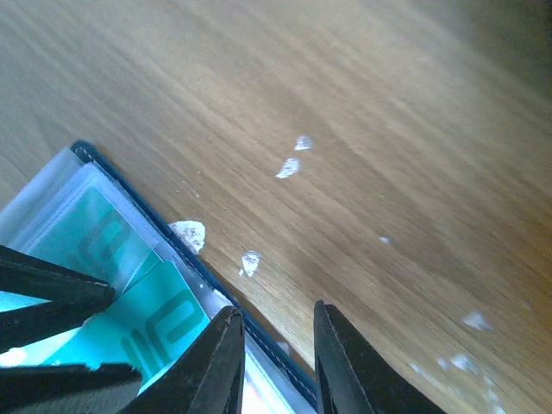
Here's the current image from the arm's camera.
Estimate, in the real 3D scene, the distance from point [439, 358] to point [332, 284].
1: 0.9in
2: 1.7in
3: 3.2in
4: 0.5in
2
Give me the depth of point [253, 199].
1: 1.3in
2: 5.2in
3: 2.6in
2
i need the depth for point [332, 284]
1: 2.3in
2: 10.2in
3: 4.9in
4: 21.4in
3
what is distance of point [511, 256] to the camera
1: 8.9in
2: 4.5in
2
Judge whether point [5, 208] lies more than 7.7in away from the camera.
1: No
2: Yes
1
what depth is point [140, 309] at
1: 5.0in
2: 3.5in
1
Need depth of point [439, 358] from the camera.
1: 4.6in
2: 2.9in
1
